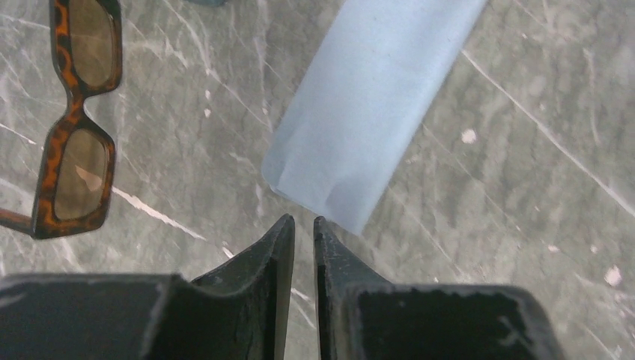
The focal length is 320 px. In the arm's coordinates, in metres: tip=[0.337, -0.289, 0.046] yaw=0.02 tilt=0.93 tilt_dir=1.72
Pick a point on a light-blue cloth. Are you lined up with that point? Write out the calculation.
Light-blue cloth: at (391, 45)
Going straight down, the gripper lands at: (315, 215)
Gap right in the picture ~ 0.041 m
Gap up in the picture ~ 0.090 m
Picture right, in the arm's axes = (cos(yaw), sin(yaw)) = (cos(0.02), sin(0.02)) = (1.000, 0.020)
Picture up, in the arm's axes = (-sin(yaw), cos(yaw)) = (-0.020, 1.000)
Move = gap right * picture right + gap up * picture up = 0.041 * (1.000, 0.020) + 0.090 * (-0.020, 1.000) = (0.039, 0.091) m
Target = tip + move = (0.337, -0.289) + (0.039, 0.091) = (0.376, -0.198) m
Distance to move = sqrt(0.039**2 + 0.091**2) = 0.099 m
Lined up (within 0.02 m)? 0.099 >= 0.02, so no
